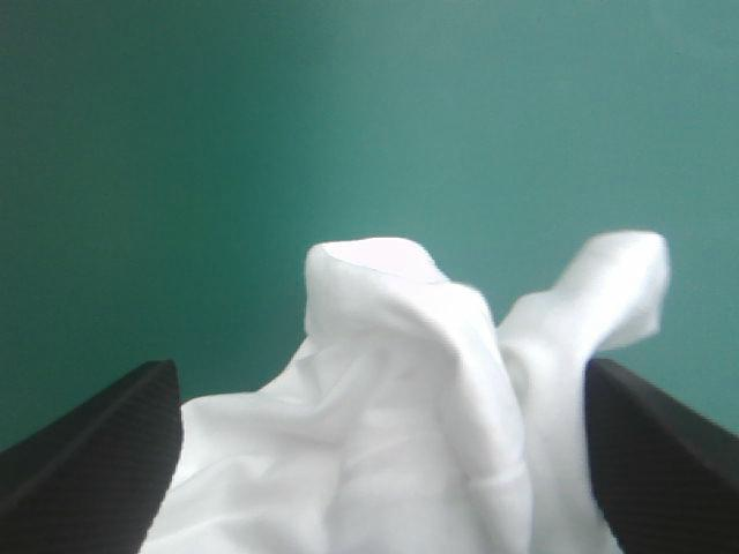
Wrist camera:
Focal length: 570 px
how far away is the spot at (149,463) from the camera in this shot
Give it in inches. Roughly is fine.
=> approx. 4in
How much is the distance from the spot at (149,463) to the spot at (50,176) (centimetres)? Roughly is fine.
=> approx. 20cm
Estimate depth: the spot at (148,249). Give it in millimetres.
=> approx. 246mm
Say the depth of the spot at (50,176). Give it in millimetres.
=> approx. 262mm
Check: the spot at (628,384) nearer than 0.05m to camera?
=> no
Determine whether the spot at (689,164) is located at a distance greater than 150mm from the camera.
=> yes
